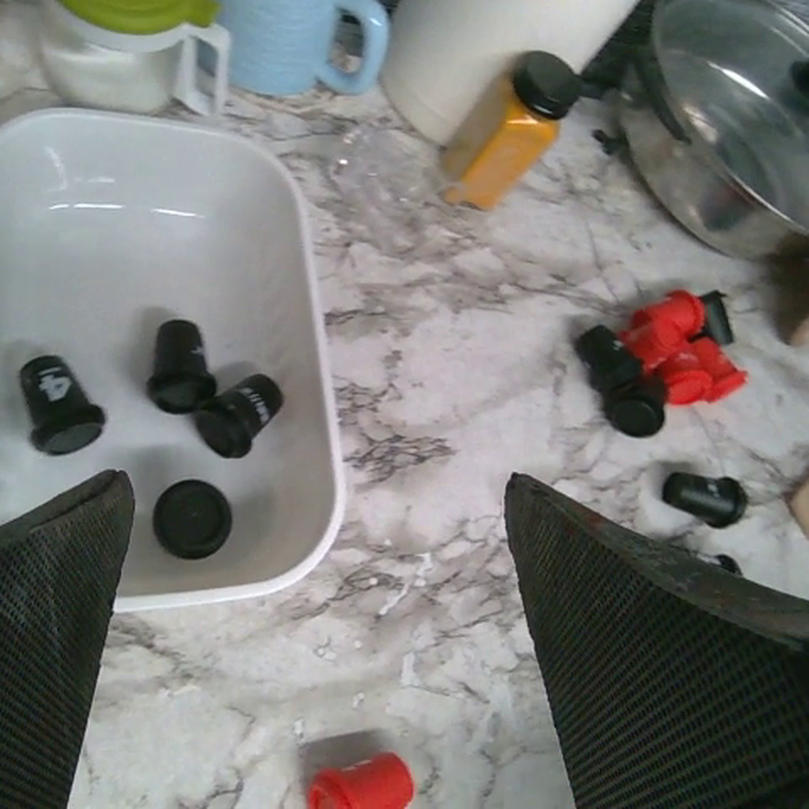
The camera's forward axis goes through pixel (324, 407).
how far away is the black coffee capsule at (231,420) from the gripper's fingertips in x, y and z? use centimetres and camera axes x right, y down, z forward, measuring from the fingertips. (-3.9, -1.1, 17.9)
